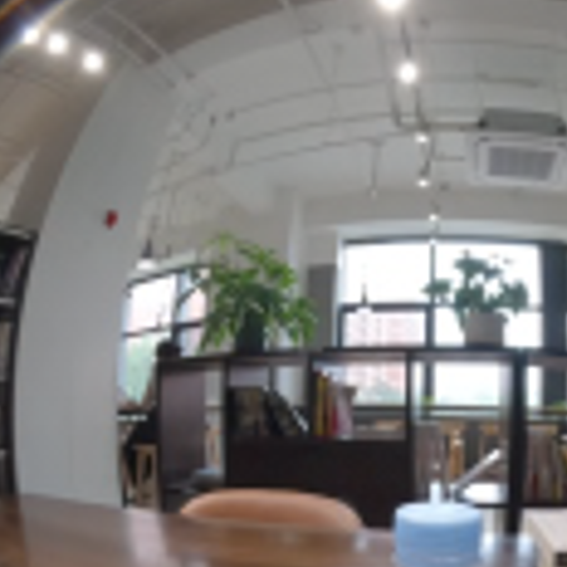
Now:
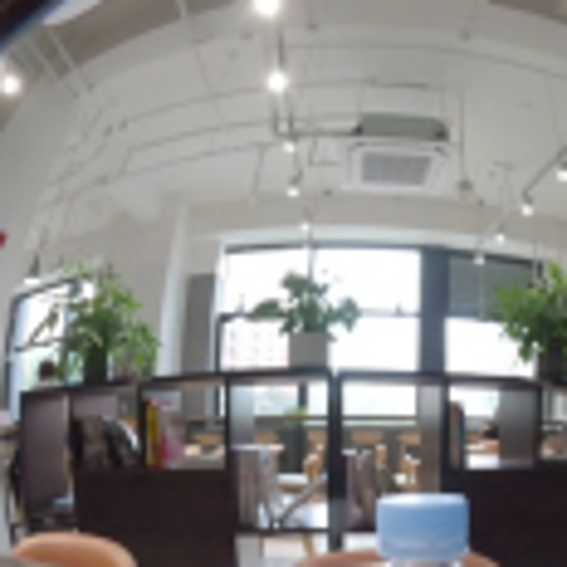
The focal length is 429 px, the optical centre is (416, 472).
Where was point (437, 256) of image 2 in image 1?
[555, 251]
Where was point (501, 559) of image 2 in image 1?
out of view
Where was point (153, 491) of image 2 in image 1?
[323, 461]
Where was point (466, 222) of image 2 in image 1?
out of view
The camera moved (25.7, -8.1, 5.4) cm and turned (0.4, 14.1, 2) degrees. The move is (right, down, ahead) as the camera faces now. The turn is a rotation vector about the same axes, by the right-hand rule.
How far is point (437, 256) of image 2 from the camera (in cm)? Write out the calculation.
Same point in image 1: (555, 251)
Lens distortion: too large to triangulate
Estimated depth ≈ 571.2 cm
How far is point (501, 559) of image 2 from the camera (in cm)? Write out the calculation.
Same point in image 1: out of view, so can't triangulate
Estimated depth ≈ 158.9 cm
